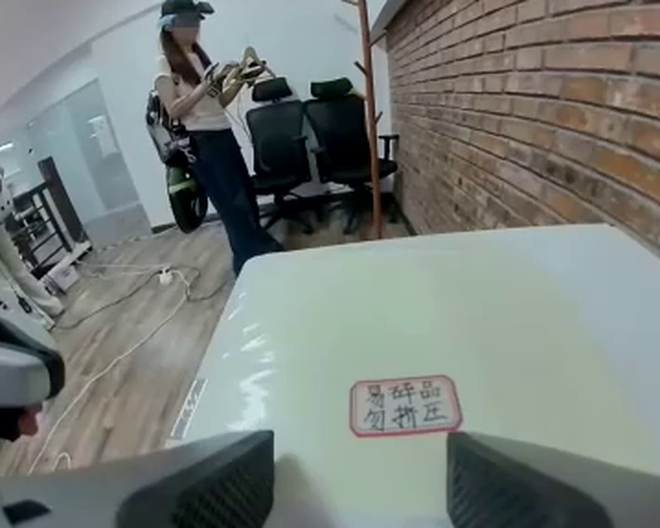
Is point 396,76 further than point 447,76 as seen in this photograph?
Yes

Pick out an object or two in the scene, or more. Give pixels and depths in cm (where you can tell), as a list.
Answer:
- person (206, 85)
- coat stand (366, 54): 98.8 cm
- folder (434, 317): 23.6 cm

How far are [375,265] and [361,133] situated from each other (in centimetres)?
223.5

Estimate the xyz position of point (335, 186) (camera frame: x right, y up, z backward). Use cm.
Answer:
(5.0, 76.2, -269.7)

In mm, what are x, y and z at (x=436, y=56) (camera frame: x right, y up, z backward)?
(443, 922, -1024)

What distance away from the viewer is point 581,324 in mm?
195

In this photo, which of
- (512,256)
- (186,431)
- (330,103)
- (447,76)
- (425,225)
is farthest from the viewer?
(330,103)

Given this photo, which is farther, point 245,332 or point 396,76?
point 396,76

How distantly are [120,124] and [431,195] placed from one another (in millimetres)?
3003

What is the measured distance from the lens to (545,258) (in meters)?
0.290

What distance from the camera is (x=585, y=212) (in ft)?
1.332

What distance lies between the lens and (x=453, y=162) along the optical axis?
1.063 meters

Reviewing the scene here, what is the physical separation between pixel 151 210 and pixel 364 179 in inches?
92.25

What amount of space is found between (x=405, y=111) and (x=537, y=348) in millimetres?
1911

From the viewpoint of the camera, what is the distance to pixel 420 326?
22.9 cm

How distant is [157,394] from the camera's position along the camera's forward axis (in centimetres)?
105.5

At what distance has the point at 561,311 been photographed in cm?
21.3

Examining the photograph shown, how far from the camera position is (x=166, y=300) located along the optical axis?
169.8cm
